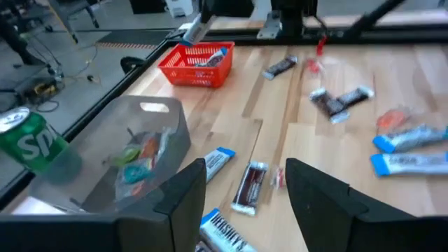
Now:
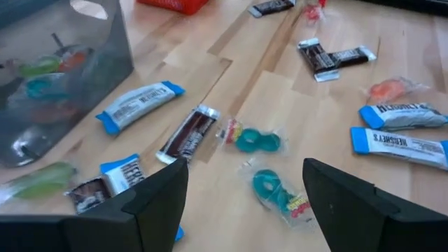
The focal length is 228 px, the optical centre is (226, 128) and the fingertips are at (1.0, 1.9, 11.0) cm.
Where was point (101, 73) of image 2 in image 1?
[171, 152]
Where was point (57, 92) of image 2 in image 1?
[146, 172]
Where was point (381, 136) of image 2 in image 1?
[396, 158]
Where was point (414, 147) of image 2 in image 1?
[425, 162]
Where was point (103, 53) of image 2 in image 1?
[168, 136]
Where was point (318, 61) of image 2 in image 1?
[330, 107]
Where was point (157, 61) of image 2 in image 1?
[206, 132]
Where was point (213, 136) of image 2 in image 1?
[268, 184]
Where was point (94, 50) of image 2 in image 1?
[161, 135]
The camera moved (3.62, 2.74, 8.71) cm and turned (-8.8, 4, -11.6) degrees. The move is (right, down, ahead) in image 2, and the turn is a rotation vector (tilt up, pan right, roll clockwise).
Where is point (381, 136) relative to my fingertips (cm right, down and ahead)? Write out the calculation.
Same point in image 1: (396, 158)
Lens distortion: small
With the camera's turn undone = (396, 158) rotated by (8.8, -4, 11.6) degrees = (364, 152)
Disparity in x = 364 - 381 = -17 px
Pixels from centre = 364 - 226 = 138 px
Depth = (focal length * move right - pixels from centre * move ahead) / disparity = (228 * 3.62 - 138 * 8.71) / (-17) = (825.36 - 1201.98) / (-17) = -376.62 / (-17) = 22.2 cm
Right of the camera: about 15.4 cm
Down from the camera: about 0.8 cm
Offset = (right, down, depth) - fingertips = (15.4, 0.8, 22.2) - (1.0, 1.9, 11.0) = (14.4, -1.1, 11.2) cm
Between the fingers? no
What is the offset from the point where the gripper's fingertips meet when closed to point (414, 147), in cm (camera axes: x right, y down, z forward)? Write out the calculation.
Same point in image 1: (425, 162)
Lens distortion: small
With the camera's turn undone = (425, 162) rotated by (8.8, -4, 11.6) degrees = (388, 161)
Disparity in x = 388 - 414 = -26 px
Pixels from centre = 388 - 226 = 162 px
Depth = (focal length * move right - pixels from centre * move ahead) / disparity = (228 * 3.62 - 162 * 8.71) / (-26) = (825.36 - 1411.02) / (-26) = -585.66 / (-26) = 22.5 cm
Right of the camera: about 18.9 cm
Down from the camera: about 1.9 cm
Offset = (right, down, depth) - fingertips = (18.9, 1.9, 22.5) - (1.0, 1.9, 11.0) = (17.9, 0.0, 11.5) cm
Between the fingers? no
